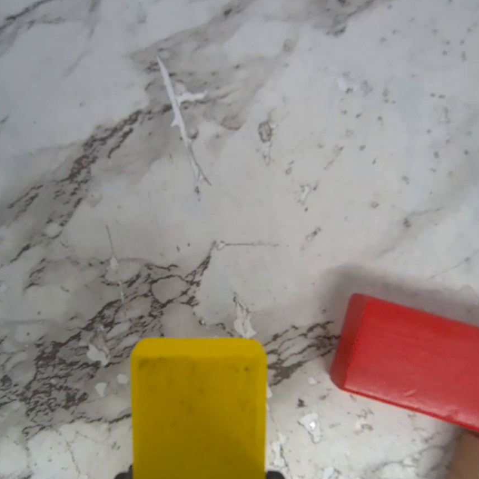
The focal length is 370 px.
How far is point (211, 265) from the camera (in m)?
0.136
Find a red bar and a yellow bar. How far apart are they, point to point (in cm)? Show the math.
Red bar: pixel (474, 376), depth ≈ 11.5 cm
Yellow bar: pixel (196, 379), depth ≈ 8.1 cm
Gap across the image ≈ 8.7 cm
Depth gap = 11.5 - 8.1 = 3.4 cm
Straight-line distance = √(gap across the image² + depth gap²) = √(8.7² + 3.4²) = 9.3 cm
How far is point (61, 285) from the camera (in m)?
0.141
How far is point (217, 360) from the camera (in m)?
0.081
